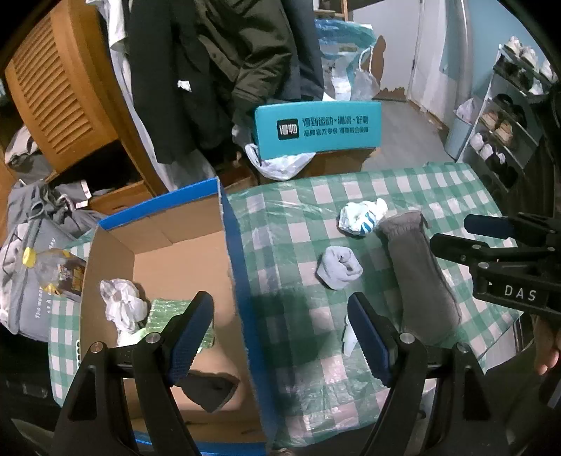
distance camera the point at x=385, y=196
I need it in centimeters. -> around 36.9 centimetres
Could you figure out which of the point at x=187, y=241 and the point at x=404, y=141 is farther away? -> the point at x=404, y=141
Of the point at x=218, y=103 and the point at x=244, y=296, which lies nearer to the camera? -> the point at x=244, y=296
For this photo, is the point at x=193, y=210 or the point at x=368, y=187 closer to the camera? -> the point at x=193, y=210
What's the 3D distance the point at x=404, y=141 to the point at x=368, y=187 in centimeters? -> around 103.0 centimetres
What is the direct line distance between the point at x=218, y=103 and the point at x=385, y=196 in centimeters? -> around 46.2 centimetres
